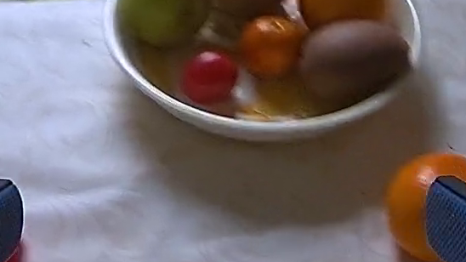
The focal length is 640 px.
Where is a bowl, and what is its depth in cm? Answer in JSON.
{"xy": [120, 50], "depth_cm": 36.0}
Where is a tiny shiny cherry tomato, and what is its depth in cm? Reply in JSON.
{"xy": [210, 77], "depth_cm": 35.6}
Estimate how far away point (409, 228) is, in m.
0.282
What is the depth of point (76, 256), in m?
0.297
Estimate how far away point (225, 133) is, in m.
0.339
